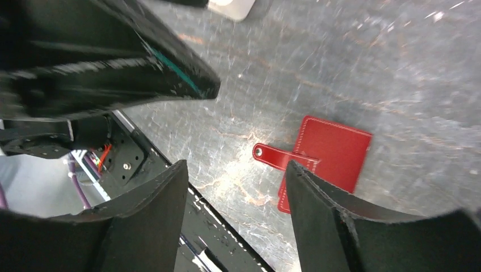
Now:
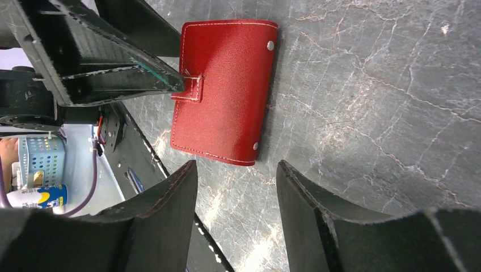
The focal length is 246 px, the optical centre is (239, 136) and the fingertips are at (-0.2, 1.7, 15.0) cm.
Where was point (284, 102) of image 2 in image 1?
[366, 184]
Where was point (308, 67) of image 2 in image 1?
[389, 167]
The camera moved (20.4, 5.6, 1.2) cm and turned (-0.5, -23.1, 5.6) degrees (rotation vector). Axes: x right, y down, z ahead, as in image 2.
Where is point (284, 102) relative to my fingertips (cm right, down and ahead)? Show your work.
In image 1: (366, 184)
Lens distortion: small
Corrected for the turn = (366, 184) rotated by (0.5, 23.1, -5.6) degrees = (543, 177)
Shift in x = 543 - 284 = 259 px
Pixels from centre = 543 - 239 = 304 px
Depth = (focal length · move right - pixels from centre · move ahead) / shift = (246 · 20.4 - 304 · 1.2) / 259 = (5018.4 - 364.8) / 259 = 4653.6 / 259 = 18.0 cm
Right of the camera = (x - centre x) · depth / focal length = (284 - 239) · 18.0 / 246 = 3.3 cm
Down from the camera = (y - centre y) · depth / focal length = (102 - 136) · 18.0 / 246 = -2.5 cm
From the fingertips = (right, down, depth) - fingertips = (3.3, -2.5, 18.0) - (-0.2, 1.7, 15.0) = (3.5, -4.2, 3.0) cm
Between the fingers? no
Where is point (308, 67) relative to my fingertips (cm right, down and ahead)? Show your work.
In image 1: (389, 167)
Lens distortion: small
Corrected for the turn = (389, 167) rotated by (0.5, 23.1, -5.6) degrees = (587, 151)
Shift in x = 587 - 308 = 279 px
Pixels from centre = 587 - 239 = 348 px
Depth = (focal length · move right - pixels from centre · move ahead) / shift = (246 · 20.4 - 348 · 1.2) / 279 = (5018.4 - 417.6) / 279 = 4600.8 / 279 = 16.5 cm
Right of the camera = (x - centre x) · depth / focal length = (308 - 239) · 16.5 / 246 = 4.6 cm
Down from the camera = (y - centre y) · depth / focal length = (67 - 136) · 16.5 / 246 = -4.6 cm
From the fingertips = (right, down, depth) - fingertips = (4.6, -4.6, 16.5) - (-0.2, 1.7, 15.0) = (4.8, -6.3, 1.5) cm
Between the fingers? no
